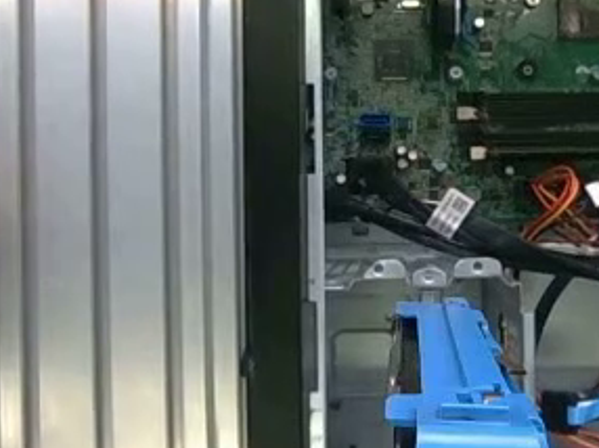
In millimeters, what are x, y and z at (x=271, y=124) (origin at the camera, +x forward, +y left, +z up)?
(287, 9, 34)

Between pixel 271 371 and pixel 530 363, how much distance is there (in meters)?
0.098

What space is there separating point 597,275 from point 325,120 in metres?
0.160

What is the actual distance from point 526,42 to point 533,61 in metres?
0.011

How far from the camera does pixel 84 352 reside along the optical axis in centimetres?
47.7

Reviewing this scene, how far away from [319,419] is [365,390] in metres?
0.166

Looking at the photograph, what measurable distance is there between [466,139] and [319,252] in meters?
0.159

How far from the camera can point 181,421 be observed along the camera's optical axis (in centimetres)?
47.7

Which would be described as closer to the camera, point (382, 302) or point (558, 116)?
point (558, 116)

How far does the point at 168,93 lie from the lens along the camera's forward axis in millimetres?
470

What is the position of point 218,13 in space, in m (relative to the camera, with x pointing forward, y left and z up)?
(0.464, 0.044, 0.117)

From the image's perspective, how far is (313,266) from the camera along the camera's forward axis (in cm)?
29.4

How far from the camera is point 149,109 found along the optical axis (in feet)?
1.538

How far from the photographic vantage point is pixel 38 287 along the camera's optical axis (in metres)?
0.479

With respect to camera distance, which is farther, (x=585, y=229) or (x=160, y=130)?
(x=160, y=130)

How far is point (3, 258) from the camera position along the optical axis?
1.576ft

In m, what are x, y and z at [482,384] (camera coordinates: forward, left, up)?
(0.145, -0.032, -0.028)

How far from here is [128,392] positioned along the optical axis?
47.5 centimetres

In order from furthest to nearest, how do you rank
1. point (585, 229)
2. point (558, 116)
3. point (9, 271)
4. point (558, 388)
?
point (9, 271)
point (558, 388)
point (558, 116)
point (585, 229)

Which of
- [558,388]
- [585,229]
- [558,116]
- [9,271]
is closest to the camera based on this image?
[585,229]

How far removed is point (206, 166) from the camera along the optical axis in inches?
18.42

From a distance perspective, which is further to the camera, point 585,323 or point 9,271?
point 9,271

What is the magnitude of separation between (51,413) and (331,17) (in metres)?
0.265
